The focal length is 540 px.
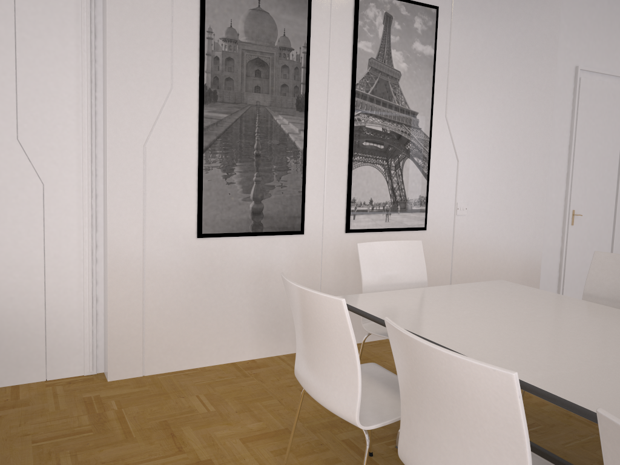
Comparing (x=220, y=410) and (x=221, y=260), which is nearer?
(x=220, y=410)

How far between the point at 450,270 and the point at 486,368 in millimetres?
3485

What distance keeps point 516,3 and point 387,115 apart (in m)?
1.71

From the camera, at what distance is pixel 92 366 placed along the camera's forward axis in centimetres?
340

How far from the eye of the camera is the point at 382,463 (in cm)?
250

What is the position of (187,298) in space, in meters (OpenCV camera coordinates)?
(-0.80, 0.50, 3.51)

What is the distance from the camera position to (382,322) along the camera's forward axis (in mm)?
2287

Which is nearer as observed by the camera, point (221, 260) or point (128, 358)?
point (128, 358)

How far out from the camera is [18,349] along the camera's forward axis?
3.21 metres

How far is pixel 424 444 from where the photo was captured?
1518mm

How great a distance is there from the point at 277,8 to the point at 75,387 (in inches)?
107

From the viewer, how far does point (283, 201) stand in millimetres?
3749

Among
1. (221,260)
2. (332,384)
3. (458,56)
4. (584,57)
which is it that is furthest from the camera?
(584,57)

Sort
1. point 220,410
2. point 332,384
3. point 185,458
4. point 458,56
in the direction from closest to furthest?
1. point 332,384
2. point 185,458
3. point 220,410
4. point 458,56

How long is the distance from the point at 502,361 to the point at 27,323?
2732mm

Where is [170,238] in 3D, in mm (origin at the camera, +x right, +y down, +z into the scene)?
(-886, 112, 3410)

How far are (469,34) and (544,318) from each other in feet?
9.32

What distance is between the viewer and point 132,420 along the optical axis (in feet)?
9.28

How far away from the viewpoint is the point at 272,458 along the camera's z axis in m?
2.51

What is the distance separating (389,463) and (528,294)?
1.15 m

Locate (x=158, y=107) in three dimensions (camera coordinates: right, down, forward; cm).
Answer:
(-93, -70, 329)

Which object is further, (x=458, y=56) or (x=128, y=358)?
(x=458, y=56)

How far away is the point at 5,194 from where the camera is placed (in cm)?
309
